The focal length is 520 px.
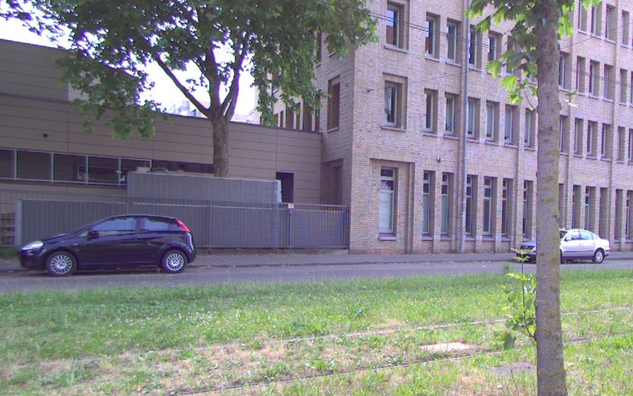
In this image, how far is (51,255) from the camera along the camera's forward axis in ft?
43.1

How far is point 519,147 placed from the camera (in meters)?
25.1

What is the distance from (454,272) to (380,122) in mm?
10021

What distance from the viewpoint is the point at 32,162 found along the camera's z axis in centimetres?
2395

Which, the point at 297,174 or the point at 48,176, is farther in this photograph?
the point at 297,174

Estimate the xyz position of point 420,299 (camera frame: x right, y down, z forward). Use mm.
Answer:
(1763, 1646, 8543)

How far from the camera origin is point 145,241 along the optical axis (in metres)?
13.9

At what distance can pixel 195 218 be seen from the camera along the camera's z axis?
19.1 metres

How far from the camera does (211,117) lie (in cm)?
1995

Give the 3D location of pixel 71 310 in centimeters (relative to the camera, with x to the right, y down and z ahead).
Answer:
(-332, 150, 758)

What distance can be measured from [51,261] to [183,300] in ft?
19.5

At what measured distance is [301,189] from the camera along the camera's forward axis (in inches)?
938

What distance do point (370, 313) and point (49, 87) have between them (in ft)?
70.7

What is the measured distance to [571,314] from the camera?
25.1ft

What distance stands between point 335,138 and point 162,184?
745 cm

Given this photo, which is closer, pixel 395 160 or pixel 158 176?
pixel 158 176

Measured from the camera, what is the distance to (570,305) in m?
8.34

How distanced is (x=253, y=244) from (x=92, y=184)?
20.7 ft

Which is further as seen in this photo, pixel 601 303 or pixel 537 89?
pixel 601 303

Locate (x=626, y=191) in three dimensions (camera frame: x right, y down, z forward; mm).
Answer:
(18910, -422, 29296)

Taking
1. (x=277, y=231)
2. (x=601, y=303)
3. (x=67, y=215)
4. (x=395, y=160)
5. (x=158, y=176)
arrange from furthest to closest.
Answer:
(x=395, y=160) → (x=277, y=231) → (x=158, y=176) → (x=67, y=215) → (x=601, y=303)

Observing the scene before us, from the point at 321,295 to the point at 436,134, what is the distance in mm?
15754

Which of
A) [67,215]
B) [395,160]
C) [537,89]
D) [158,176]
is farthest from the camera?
[395,160]
